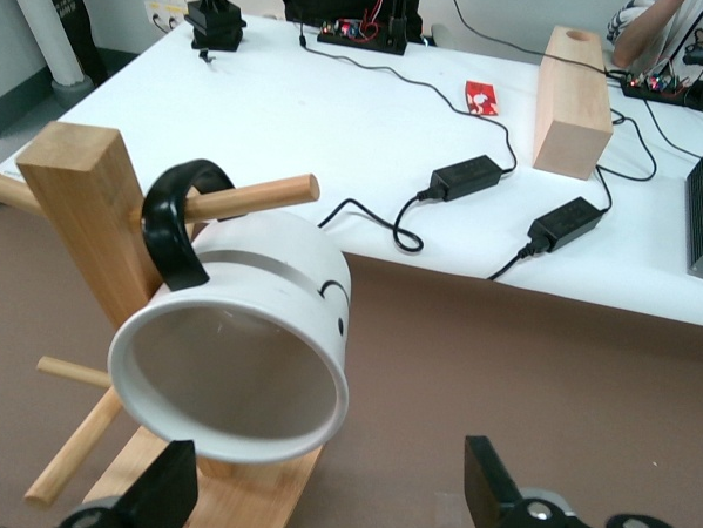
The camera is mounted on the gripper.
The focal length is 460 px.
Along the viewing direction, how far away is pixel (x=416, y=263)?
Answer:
Estimated at 59.6cm.
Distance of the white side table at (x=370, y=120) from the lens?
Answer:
Maybe 81.7cm.
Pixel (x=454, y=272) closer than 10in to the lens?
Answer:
No.
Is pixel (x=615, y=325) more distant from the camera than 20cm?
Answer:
Yes.
